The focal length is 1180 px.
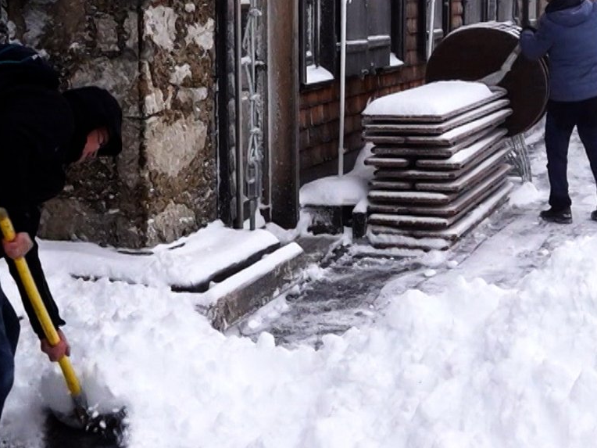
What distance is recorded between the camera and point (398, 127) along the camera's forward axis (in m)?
9.22

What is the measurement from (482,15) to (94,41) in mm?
10370

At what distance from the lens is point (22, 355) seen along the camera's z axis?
550cm

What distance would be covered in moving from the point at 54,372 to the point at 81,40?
2.76m

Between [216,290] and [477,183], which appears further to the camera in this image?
[477,183]

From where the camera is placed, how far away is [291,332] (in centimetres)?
691

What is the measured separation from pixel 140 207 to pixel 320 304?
4.38 feet

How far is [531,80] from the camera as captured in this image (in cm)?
1106

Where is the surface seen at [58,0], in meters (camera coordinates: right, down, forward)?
(-1.46, -1.36, 7.10)

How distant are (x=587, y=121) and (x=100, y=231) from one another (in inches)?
183

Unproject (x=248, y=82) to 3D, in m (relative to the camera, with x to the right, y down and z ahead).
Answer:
(-0.36, -1.01, 8.37)

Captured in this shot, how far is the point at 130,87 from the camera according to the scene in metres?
7.01

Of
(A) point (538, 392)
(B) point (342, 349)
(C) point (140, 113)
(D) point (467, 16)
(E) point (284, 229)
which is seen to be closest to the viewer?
(A) point (538, 392)

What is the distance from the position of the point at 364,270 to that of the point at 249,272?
4.73 feet

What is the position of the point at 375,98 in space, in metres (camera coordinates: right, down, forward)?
(0.79, -1.30, 12.03)

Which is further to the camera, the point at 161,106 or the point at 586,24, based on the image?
the point at 586,24

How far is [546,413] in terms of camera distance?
4690 millimetres

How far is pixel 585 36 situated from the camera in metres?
9.82

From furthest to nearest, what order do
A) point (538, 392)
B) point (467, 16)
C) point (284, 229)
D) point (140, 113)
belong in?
point (467, 16) → point (284, 229) → point (140, 113) → point (538, 392)

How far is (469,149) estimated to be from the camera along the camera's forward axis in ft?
31.6

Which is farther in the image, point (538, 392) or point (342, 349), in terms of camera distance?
point (342, 349)

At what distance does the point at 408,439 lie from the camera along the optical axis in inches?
190

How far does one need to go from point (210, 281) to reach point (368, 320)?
0.99m
